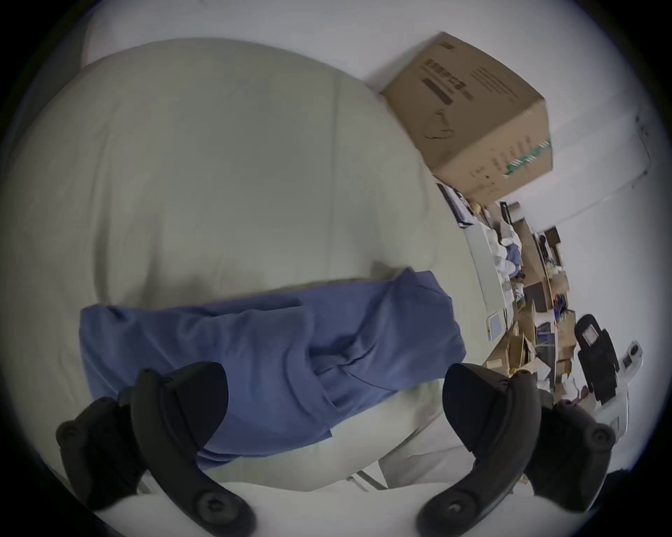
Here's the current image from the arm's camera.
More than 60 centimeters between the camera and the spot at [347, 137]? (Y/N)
N
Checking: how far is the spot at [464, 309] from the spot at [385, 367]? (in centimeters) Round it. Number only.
31
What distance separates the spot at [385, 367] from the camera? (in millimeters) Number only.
194
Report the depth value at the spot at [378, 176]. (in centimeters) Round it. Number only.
35
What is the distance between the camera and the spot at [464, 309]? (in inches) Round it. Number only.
15
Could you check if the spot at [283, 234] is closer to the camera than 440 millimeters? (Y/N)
Y
